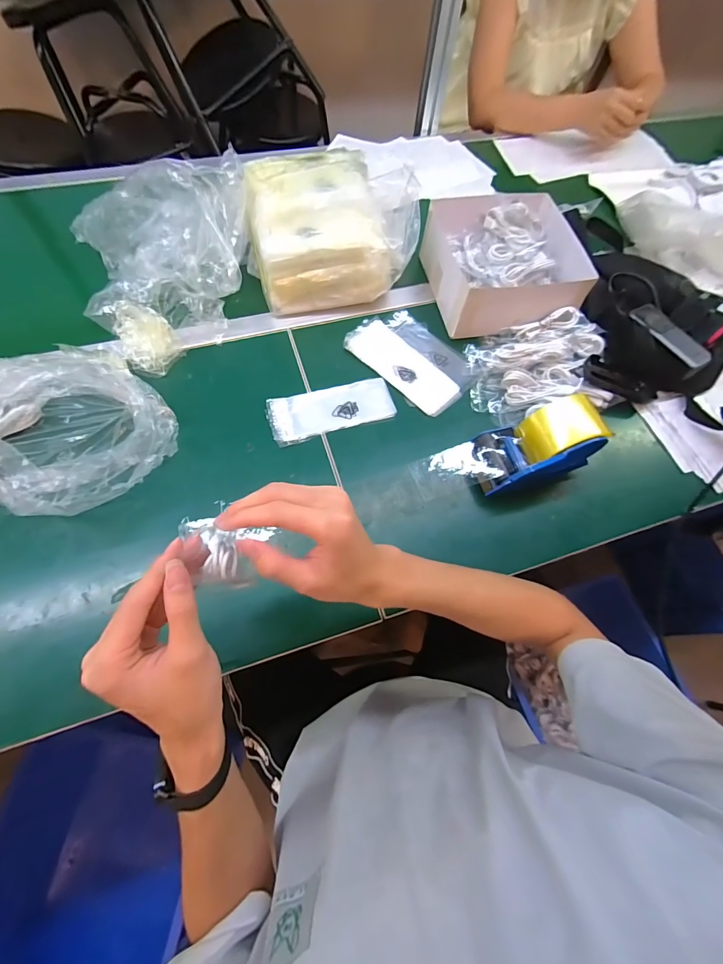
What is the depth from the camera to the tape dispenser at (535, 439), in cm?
48.0
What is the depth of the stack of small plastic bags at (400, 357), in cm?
58.2
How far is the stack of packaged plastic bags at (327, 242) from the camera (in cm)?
60.2
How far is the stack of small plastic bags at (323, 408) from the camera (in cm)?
54.0
